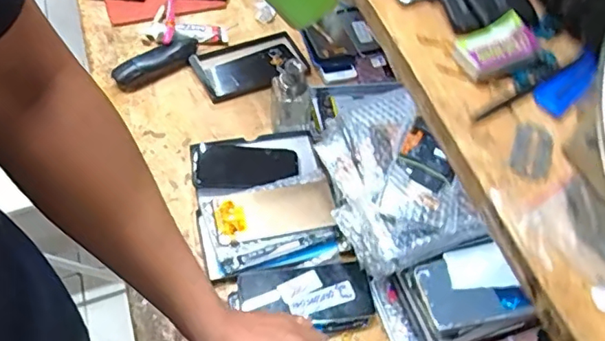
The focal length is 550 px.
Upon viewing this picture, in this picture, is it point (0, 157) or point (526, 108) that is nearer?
point (526, 108)

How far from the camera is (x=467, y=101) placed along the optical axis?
341 mm

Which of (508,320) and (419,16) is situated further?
(508,320)

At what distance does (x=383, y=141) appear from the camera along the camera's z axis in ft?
2.07

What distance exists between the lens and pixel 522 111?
1.109 feet

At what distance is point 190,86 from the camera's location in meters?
0.85

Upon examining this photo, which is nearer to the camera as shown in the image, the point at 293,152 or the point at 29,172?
the point at 29,172

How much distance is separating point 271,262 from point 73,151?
1.127 feet

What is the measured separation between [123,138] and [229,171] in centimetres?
34.9

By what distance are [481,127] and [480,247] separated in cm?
34.6

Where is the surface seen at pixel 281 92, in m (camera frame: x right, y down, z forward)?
(-0.029, -0.108, 0.762)

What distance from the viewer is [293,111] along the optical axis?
81.3cm

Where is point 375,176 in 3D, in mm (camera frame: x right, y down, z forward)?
(82, 7, 622)

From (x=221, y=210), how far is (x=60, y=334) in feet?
0.84

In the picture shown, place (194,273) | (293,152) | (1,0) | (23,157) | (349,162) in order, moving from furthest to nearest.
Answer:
(293,152), (349,162), (194,273), (23,157), (1,0)

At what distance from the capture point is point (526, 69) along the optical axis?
35.1 cm

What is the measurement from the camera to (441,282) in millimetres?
608

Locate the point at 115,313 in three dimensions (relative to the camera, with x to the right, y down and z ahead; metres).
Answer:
(-0.450, 0.346, 1.324)

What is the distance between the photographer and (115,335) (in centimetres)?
130.2

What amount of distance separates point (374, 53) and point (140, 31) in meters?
0.38

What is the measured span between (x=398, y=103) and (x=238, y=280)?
286 millimetres

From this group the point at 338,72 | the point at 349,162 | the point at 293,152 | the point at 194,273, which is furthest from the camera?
the point at 338,72

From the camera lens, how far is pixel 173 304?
0.46 metres
